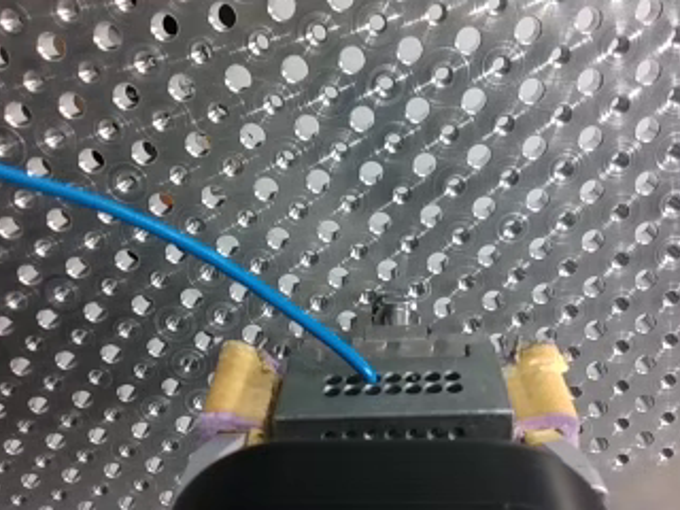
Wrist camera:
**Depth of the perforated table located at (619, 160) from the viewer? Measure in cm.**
22.9 centimeters.

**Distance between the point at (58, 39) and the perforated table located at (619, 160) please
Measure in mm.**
200 millimeters.

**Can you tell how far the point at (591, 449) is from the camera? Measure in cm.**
28.2 centimeters.

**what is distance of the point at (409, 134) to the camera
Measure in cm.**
22.9 centimeters.

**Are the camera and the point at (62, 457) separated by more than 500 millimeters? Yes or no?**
No.

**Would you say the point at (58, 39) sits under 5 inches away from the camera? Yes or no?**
No.

